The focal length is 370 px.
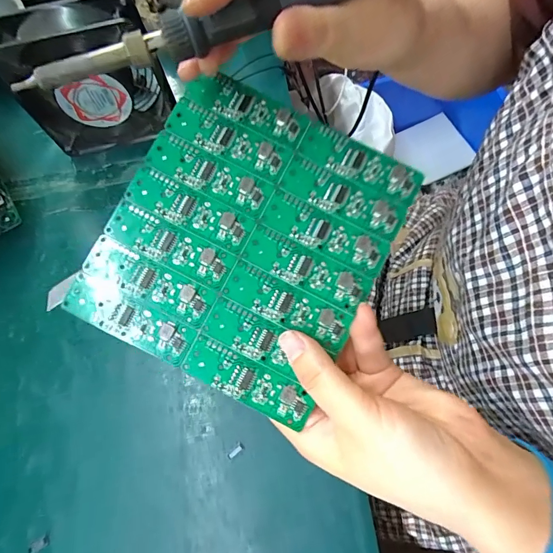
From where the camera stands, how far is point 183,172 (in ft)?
0.653

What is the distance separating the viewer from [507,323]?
20.6 cm

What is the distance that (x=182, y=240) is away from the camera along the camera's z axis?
0.642 feet

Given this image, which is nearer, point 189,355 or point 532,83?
point 189,355

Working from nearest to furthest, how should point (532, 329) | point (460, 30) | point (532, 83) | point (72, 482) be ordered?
point (532, 329) → point (532, 83) → point (460, 30) → point (72, 482)

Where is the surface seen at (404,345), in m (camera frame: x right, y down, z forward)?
(0.118, 0.064, 0.344)

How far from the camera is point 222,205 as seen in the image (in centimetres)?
19.9

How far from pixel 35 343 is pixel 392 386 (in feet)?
0.948

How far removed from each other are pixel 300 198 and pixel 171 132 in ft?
0.253

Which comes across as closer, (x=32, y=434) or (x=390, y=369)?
(x=390, y=369)

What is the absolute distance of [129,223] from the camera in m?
0.195

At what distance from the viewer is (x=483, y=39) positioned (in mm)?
280

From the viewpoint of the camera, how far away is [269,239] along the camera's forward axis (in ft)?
0.649

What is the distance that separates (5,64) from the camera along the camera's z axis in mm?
287

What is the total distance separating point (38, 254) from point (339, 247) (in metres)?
0.293

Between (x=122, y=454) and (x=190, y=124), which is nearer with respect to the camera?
(x=190, y=124)

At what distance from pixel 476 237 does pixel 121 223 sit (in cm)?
21.0

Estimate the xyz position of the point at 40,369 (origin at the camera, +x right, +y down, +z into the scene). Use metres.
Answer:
(-0.195, 0.076, 0.308)

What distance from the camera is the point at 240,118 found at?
204 mm

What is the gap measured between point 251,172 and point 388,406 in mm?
135

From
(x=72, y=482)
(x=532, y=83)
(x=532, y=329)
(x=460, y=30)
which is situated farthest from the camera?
(x=72, y=482)

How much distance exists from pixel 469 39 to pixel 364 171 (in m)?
0.155

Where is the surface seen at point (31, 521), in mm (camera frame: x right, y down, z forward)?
(-178, 178, 272)
